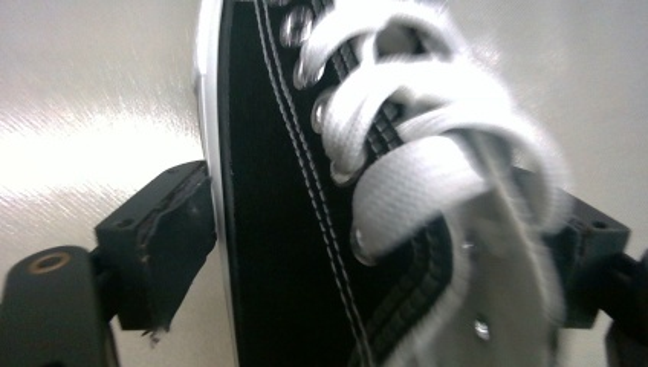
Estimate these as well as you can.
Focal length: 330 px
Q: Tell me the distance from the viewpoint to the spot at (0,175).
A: 6.4in
